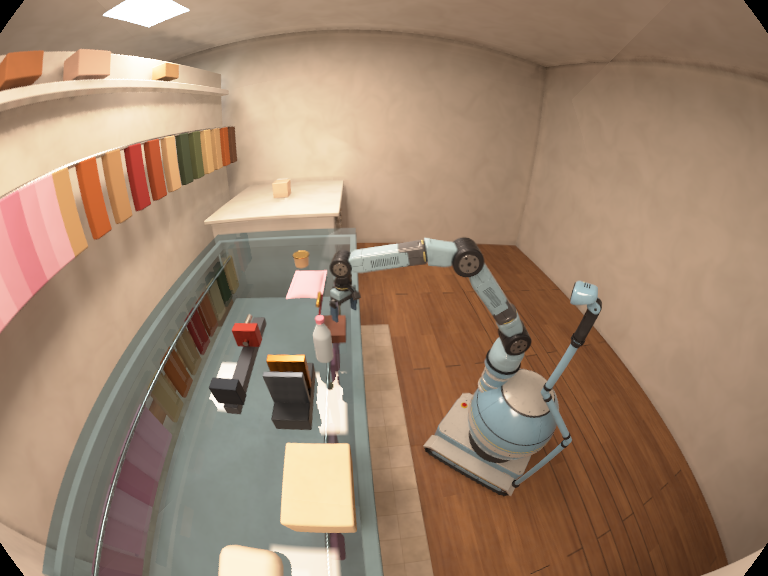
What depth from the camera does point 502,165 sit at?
3756 mm

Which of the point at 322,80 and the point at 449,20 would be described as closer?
the point at 449,20

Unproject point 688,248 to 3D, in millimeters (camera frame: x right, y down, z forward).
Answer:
(2738, -355, 1386)

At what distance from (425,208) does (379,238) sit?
85.1 cm

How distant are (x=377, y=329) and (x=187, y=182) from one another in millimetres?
2285

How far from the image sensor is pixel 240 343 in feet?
3.517

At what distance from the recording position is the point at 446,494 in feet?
4.474

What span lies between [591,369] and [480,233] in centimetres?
285.6

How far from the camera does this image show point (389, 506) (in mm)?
1284

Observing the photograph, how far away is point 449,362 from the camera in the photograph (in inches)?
91.48

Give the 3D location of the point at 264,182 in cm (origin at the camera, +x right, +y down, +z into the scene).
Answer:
(-172.4, -152.2, 355.8)

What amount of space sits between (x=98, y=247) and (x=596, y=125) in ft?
16.357

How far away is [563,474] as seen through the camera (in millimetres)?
1368

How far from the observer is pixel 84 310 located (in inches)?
40.38

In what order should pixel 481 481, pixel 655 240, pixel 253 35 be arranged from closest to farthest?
1. pixel 481 481
2. pixel 655 240
3. pixel 253 35

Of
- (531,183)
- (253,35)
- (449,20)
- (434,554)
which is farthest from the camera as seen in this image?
(531,183)

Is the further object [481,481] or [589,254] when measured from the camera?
[589,254]

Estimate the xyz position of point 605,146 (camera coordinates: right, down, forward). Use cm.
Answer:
(261.3, -167.0, 223.5)

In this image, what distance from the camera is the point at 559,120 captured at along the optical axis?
9.574 feet

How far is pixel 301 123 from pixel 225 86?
51.35 inches

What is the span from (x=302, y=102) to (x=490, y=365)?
370.3 cm

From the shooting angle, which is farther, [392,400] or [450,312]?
[450,312]

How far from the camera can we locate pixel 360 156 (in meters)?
3.537
